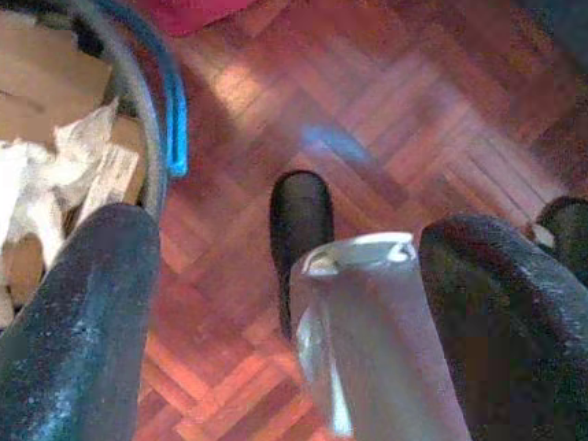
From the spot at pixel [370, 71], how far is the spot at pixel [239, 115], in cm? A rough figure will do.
15 cm
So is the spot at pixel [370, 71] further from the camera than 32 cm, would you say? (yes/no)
Yes
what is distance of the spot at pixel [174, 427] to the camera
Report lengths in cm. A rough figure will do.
66 cm
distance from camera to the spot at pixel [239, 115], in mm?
616 mm
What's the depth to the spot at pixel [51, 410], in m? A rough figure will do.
0.05 m
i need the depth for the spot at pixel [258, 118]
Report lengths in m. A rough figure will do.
0.62 m
